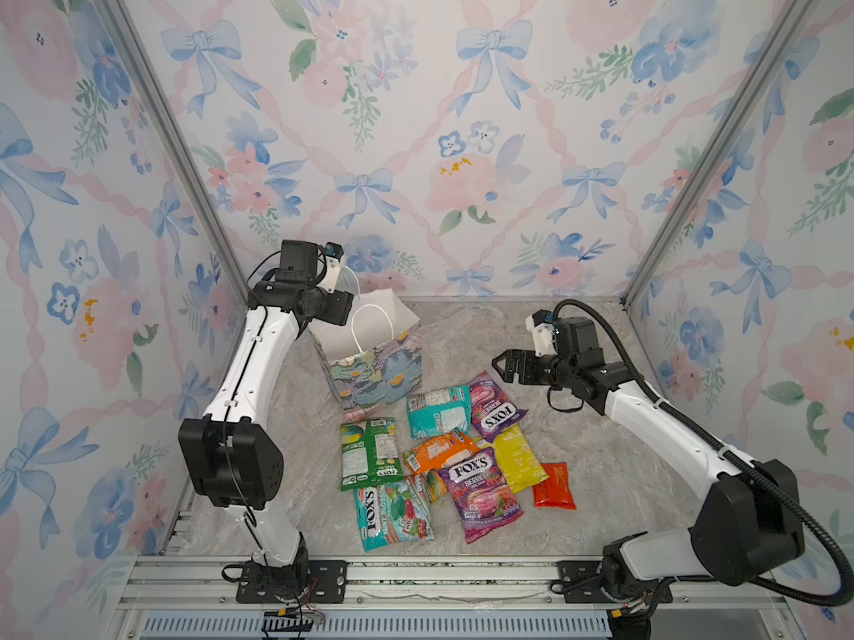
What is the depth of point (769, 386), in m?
0.776
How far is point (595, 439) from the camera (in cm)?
94.5
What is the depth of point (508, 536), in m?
0.811
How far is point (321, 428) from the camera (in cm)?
96.0
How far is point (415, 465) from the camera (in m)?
0.879
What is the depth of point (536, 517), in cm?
83.2
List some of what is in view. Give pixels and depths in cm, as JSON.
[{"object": "green Fox's candy bag", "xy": [398, 511], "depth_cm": 81.1}, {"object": "green snack packet", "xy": [370, 452], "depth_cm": 88.6}, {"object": "purple Fox's candy bag", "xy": [493, 412], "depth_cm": 95.7}, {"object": "teal snack packet", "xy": [438, 413], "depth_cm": 94.6}, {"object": "red snack packet", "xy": [555, 492], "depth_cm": 85.8}]
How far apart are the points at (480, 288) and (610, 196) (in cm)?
42.6
